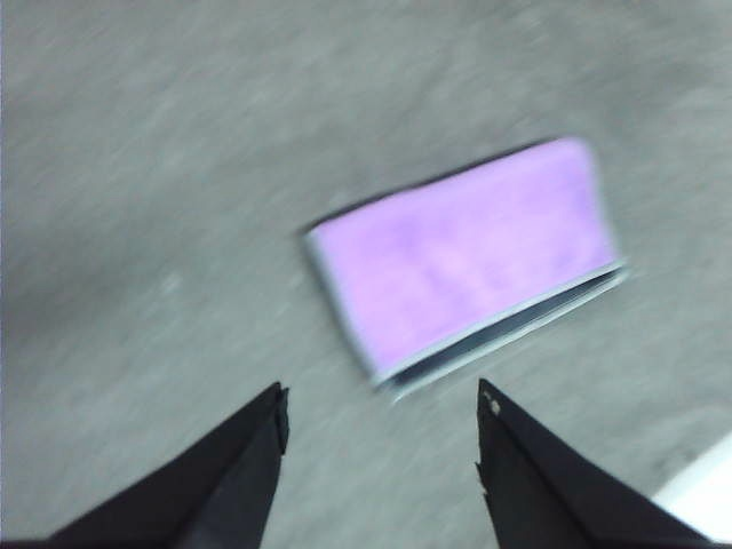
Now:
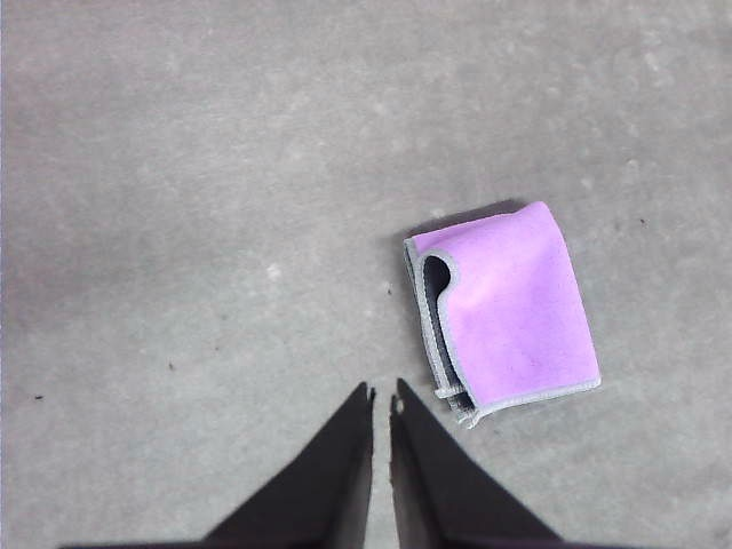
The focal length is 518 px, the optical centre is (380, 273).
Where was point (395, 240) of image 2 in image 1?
[299, 233]
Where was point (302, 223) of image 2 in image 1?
[194, 229]
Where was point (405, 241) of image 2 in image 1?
[304, 236]
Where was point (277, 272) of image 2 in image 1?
[173, 285]
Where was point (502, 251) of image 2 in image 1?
[406, 225]
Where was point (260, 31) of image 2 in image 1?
[115, 34]
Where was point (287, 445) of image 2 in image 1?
hidden
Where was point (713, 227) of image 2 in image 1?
[605, 172]
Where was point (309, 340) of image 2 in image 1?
[221, 350]
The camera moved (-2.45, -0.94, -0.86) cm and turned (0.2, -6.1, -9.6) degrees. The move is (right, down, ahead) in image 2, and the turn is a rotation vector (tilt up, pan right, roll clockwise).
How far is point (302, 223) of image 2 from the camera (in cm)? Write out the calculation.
In image 1: (194, 229)
Lens distortion: small
With the camera's turn undone = (194, 229) rotated by (-0.2, 6.1, 9.6) degrees = (263, 207)
Parallax in x = 263 - 302 = -39 px
Pixels from centre = 263 - 380 = -117 px
Depth = (focal length * move right - pixels from centre * move ahead) / parallax = (518 * (-2.45) - (-117) * (-0.86)) / (-39) = (-1269.1 - 100.62) / (-39) = -1369.72 / (-39) = 35.1 cm
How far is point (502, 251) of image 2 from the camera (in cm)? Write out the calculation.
In image 1: (406, 225)
Lens distortion: small
With the camera's turn undone = (406, 225) rotated by (-0.2, 6.1, 9.6) degrees = (469, 236)
Parallax in x = 469 - 502 = -33 px
Pixels from centre = 469 - 380 = 89 px
Depth = (focal length * move right - pixels from centre * move ahead) / parallax = (518 * (-2.45) - 89 * (-0.86)) / (-33) = (-1269.1 - (-76.54)) / (-33) = -1192.56 / (-33) = 36.1 cm
